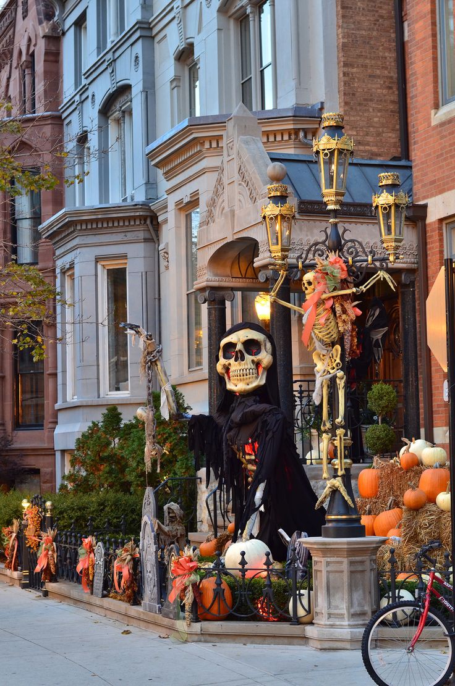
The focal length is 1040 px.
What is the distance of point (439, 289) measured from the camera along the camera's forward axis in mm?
6441

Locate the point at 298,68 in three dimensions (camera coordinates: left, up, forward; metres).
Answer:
(-1.12, 4.34, 16.45)

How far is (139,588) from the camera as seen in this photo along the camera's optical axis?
10.8 metres

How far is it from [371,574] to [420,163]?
7.05 m

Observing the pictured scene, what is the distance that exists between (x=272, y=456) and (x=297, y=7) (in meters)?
8.94

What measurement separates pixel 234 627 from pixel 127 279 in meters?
13.2

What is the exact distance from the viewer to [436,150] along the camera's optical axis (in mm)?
13844

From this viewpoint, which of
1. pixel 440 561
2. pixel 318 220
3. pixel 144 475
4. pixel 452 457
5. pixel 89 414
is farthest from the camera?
pixel 89 414

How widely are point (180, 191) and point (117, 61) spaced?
599 cm

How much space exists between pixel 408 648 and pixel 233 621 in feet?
8.01

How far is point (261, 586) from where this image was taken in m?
9.40

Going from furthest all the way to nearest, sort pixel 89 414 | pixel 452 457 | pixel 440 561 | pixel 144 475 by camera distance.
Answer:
pixel 89 414 → pixel 144 475 → pixel 440 561 → pixel 452 457

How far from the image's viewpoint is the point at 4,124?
50.4 feet

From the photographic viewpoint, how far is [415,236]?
13.9 metres

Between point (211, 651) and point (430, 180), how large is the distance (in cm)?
758

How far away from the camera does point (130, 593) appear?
10.8m

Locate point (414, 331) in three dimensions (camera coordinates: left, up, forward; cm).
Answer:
(-240, 14, 1340)

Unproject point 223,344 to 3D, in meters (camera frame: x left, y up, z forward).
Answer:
(0.04, -0.02, 11.25)

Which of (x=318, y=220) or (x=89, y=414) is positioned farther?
(x=89, y=414)

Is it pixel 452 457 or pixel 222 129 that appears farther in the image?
pixel 222 129

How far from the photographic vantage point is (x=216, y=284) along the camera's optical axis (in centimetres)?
1486

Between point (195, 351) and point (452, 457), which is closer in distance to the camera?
point (452, 457)

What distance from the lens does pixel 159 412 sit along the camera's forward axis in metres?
17.3
